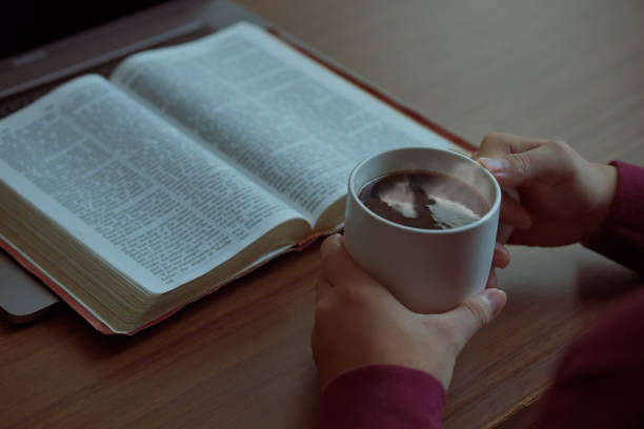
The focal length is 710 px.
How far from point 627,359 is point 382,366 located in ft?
0.59

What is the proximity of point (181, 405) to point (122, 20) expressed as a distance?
71cm

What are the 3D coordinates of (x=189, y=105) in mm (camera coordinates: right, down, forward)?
(-165, -136, 887)

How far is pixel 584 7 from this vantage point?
1200 millimetres

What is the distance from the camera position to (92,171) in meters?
0.79

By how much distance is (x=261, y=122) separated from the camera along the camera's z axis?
86cm

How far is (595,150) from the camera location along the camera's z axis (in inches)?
34.2

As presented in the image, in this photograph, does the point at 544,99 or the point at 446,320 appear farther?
the point at 544,99

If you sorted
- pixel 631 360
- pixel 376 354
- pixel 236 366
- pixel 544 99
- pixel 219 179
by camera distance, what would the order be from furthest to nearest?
pixel 544 99 → pixel 219 179 → pixel 236 366 → pixel 376 354 → pixel 631 360

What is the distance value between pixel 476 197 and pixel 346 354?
159mm

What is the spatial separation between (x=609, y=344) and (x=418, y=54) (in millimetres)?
739

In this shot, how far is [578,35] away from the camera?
112cm

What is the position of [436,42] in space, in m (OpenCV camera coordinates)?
(0.18, -0.26, 1.10)

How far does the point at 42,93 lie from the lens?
3.04 ft

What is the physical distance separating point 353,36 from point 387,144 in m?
0.32

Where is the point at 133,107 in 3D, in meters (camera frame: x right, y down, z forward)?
(-0.23, -0.13, 0.87)

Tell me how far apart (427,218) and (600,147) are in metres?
0.43

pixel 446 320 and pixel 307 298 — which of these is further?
pixel 307 298

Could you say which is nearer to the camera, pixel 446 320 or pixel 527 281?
pixel 446 320

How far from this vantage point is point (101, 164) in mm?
797

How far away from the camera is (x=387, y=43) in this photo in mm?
1089

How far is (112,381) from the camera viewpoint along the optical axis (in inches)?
23.9

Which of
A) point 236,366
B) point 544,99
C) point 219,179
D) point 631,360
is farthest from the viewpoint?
point 544,99
